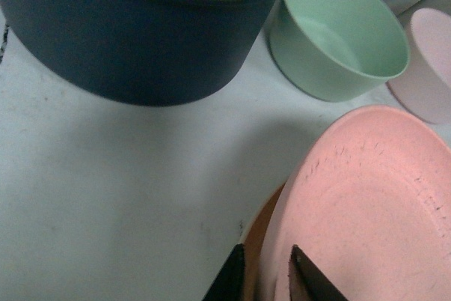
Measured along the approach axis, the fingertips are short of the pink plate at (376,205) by 7.2 centimeters.
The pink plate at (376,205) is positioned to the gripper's right.
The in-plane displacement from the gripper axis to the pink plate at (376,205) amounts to 7.7 centimeters right and 3.2 centimeters down.
